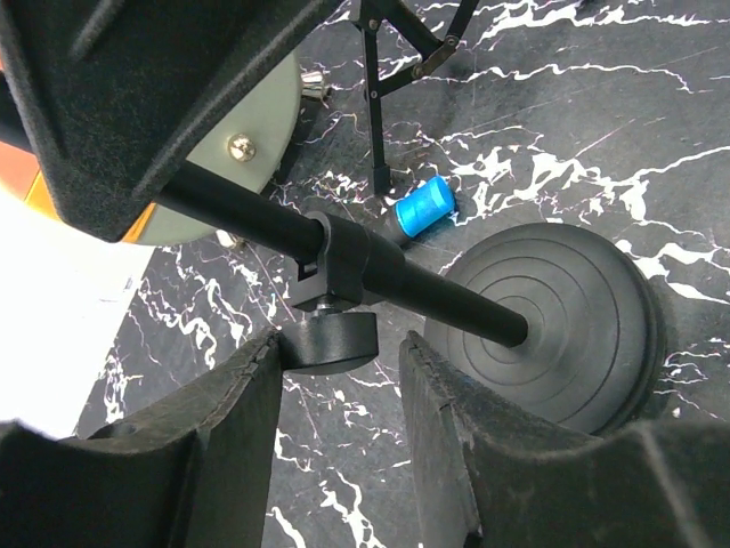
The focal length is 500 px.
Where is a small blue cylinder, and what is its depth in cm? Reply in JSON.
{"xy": [424, 206], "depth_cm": 29.4}
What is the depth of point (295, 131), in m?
0.46
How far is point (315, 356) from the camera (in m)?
0.12
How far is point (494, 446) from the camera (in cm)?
6.0
